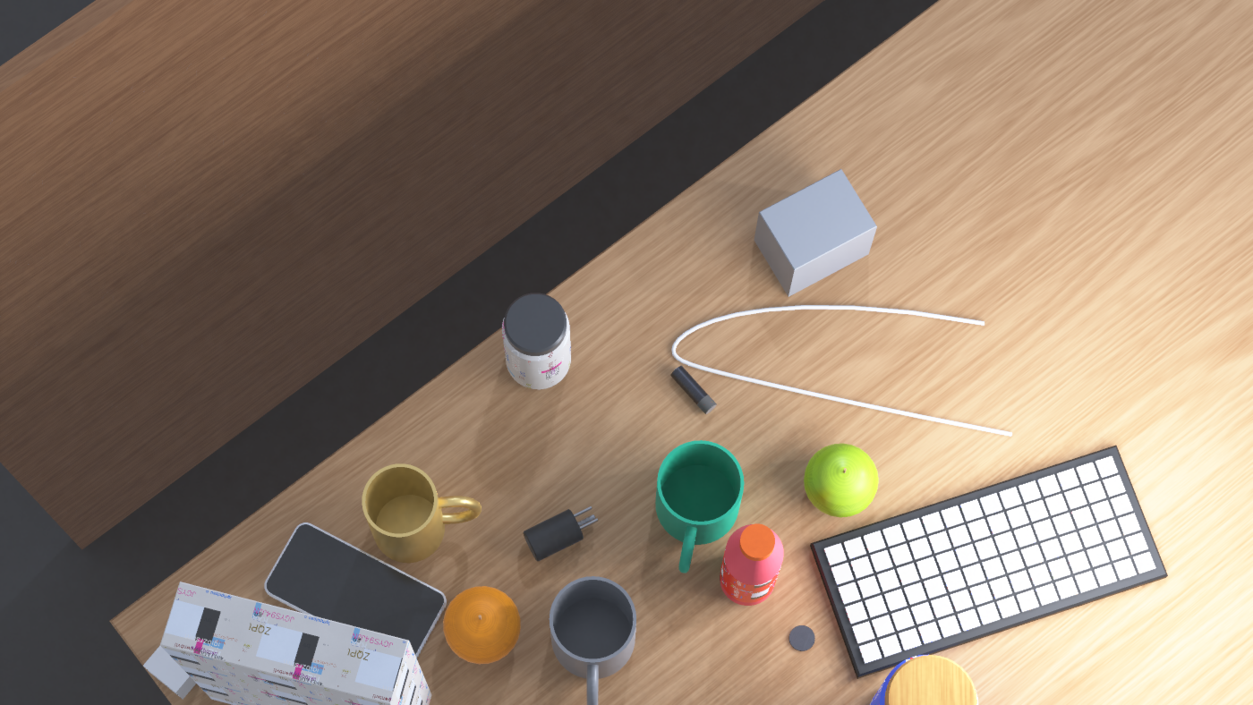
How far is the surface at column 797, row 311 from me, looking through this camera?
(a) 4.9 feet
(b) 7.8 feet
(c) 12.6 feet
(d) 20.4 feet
b
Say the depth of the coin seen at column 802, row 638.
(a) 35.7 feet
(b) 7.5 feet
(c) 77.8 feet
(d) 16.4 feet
b
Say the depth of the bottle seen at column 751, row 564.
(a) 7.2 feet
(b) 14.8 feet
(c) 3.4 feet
a
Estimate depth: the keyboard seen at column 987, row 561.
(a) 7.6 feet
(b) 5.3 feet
a
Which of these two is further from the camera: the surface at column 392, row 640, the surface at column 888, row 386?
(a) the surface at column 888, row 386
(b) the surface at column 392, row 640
a
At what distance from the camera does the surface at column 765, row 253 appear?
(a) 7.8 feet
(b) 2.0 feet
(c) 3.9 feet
a
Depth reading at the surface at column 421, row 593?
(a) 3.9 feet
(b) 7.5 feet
b
